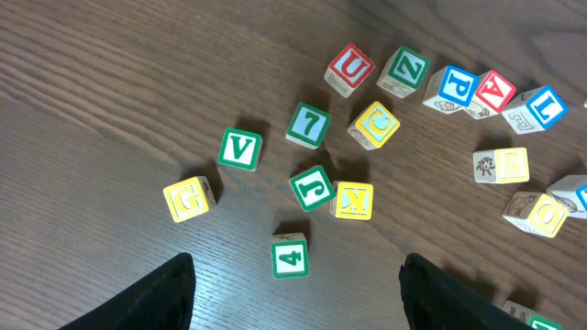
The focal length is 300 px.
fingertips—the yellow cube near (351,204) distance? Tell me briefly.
0.162 m from the fingertips.
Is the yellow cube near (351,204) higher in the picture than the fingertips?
Yes.
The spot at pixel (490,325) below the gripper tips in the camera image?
Yes.
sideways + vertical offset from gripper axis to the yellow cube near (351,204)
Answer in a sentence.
Move 0.047 m right and 0.067 m down.
